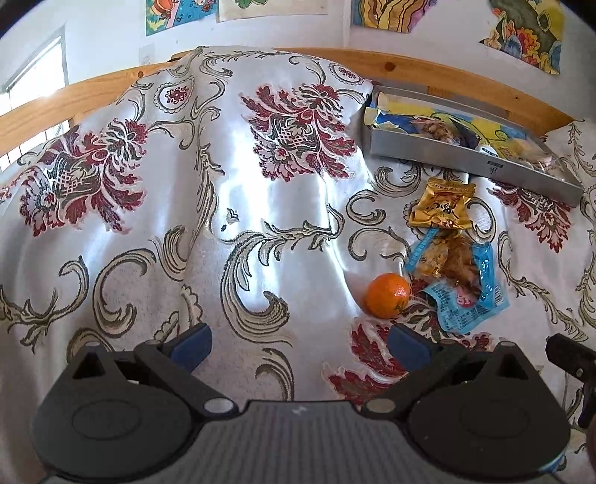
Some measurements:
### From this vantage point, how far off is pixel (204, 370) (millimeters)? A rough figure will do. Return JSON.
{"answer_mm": 145}

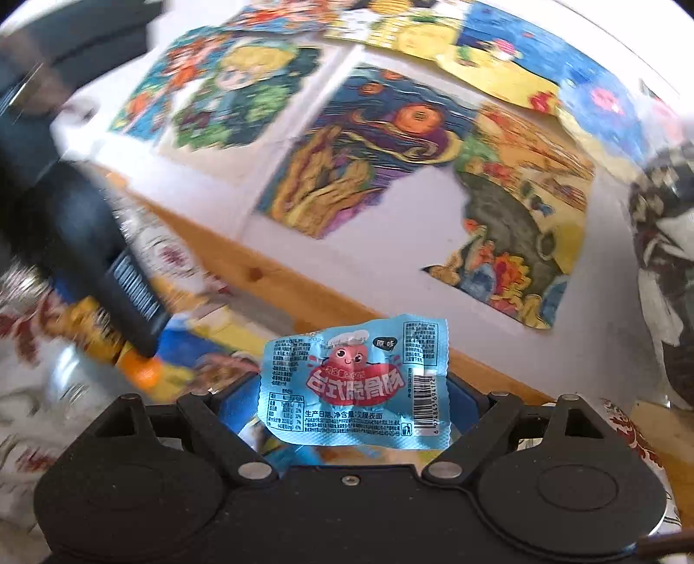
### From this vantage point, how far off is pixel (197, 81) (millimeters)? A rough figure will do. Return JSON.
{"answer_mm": 563}

